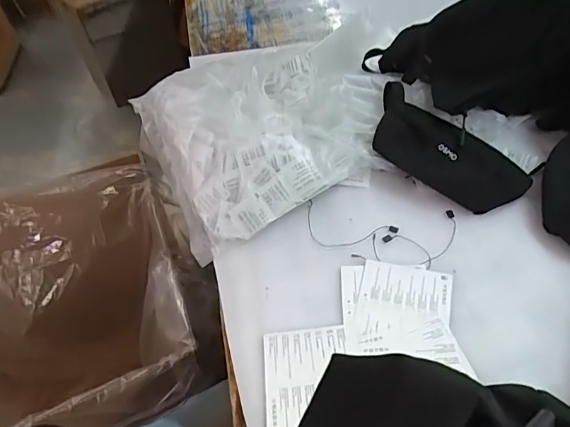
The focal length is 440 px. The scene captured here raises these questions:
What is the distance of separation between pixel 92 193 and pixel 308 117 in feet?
1.481

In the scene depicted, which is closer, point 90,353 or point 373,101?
point 373,101

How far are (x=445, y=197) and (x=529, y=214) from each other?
95mm

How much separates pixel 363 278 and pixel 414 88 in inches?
13.02

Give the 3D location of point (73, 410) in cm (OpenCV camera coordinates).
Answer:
(-28.1, 26.1, 58.5)

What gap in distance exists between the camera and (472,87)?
0.584 meters

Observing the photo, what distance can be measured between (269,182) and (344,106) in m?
0.179

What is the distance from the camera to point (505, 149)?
61.1 cm

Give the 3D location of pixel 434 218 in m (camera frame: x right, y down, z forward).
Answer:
(0.180, 0.006, 0.532)

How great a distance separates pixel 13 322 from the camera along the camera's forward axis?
2.736ft

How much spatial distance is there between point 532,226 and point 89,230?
0.709 m

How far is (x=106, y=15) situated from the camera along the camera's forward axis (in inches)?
92.62

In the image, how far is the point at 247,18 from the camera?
106.4 centimetres

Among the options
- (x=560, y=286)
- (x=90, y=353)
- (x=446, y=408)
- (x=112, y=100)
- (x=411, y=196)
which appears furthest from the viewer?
(x=112, y=100)

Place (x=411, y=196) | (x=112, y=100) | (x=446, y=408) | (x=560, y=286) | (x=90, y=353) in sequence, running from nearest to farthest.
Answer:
(x=446, y=408) < (x=560, y=286) < (x=411, y=196) < (x=90, y=353) < (x=112, y=100)

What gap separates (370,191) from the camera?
0.579 meters

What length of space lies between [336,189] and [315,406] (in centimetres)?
40.4

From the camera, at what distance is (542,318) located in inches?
16.89

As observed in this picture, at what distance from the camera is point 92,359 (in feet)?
3.474

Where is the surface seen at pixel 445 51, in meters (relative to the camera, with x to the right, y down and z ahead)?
(0.210, -0.212, 0.576)

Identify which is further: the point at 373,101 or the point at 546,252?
the point at 373,101

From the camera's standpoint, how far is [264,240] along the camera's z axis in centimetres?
52.6

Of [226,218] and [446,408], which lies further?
[226,218]
